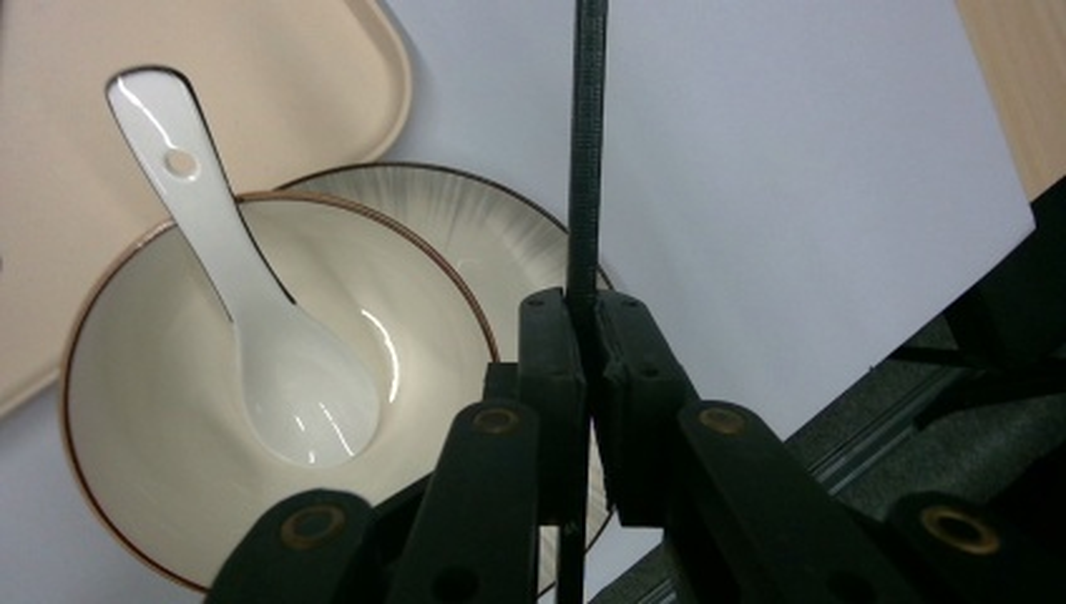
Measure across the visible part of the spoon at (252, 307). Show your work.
True size ~ 13.5 cm
Endpoints: (110, 80), (348, 460)
Size in pixels = sqrt((348 - 110)**2 + (460 - 80)**2) = 448 px
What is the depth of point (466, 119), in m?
0.220
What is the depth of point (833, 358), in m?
0.268
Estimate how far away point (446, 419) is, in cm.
20.4
